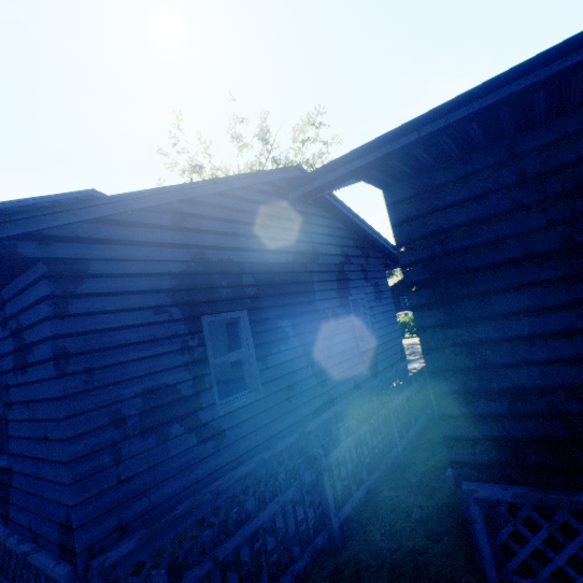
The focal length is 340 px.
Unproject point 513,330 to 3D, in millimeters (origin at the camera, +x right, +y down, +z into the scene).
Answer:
(2235, 390, 3379)

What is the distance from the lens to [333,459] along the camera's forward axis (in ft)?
17.5

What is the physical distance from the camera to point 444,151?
332cm

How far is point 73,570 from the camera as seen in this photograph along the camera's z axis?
12.9 feet

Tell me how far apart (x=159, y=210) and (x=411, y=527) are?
19.8 ft

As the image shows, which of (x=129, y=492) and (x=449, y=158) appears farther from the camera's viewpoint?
(x=129, y=492)

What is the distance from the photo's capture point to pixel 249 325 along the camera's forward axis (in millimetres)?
6508

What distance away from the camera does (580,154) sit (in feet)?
9.70

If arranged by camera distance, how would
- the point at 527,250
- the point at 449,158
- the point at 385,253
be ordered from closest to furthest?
the point at 527,250, the point at 449,158, the point at 385,253

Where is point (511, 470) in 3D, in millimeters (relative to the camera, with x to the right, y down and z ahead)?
(2240, 1813, 3478)

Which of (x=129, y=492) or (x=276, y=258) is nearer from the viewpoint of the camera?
(x=129, y=492)

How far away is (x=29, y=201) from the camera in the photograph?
12.7 metres

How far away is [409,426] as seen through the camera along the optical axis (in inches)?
304

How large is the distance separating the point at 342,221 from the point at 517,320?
7.26 metres

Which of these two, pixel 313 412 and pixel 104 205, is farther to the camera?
pixel 313 412

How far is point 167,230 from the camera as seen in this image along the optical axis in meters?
5.59

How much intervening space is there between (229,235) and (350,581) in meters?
5.49

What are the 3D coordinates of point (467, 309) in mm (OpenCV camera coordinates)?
(1895, 186, 3628)

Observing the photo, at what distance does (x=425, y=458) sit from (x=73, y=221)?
7.17 metres

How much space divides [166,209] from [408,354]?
17.3 metres

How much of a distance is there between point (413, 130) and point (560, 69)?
96 centimetres

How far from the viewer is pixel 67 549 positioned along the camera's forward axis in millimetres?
4063

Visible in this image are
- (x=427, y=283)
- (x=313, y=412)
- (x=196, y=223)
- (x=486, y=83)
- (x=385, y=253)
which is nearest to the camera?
(x=486, y=83)
